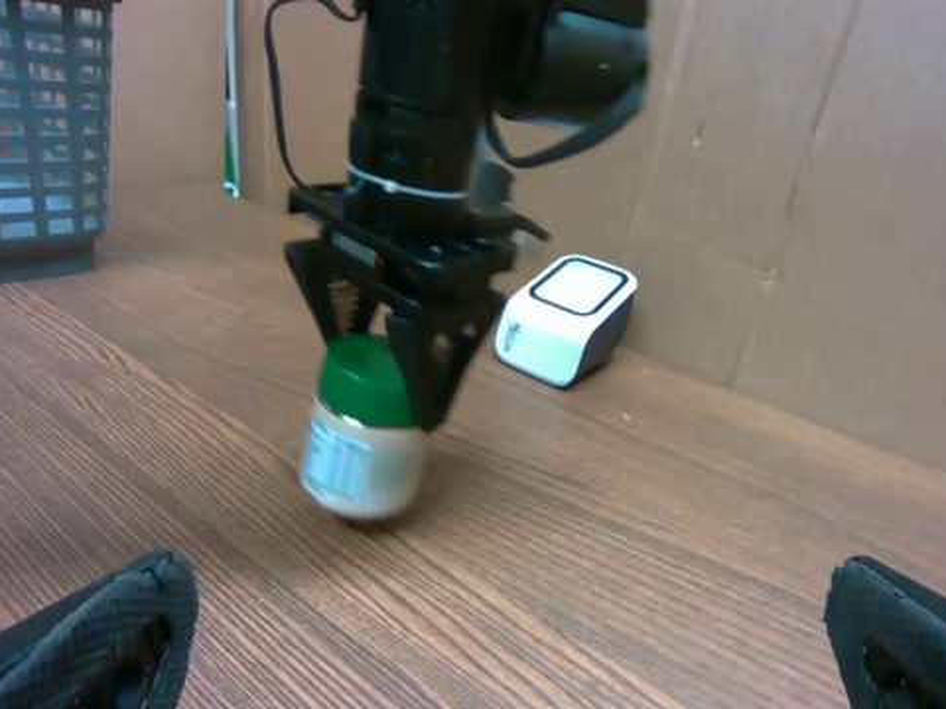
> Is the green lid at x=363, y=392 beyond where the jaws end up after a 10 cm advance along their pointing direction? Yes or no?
yes
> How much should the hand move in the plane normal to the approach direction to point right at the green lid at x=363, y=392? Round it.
left by 3 in, down by 3 in
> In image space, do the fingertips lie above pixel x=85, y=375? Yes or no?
no
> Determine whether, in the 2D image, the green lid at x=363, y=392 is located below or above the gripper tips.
above
